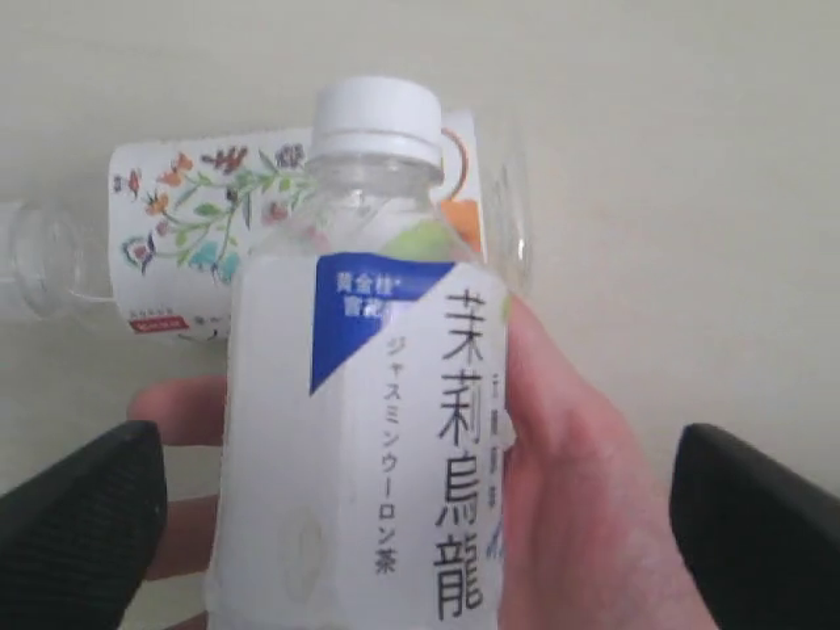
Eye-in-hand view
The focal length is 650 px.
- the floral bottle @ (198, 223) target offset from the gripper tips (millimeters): 66 to the left, then 24 up, then 90 forward
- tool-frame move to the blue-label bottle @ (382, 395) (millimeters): 7 to the left, then 20 up, then 7 back
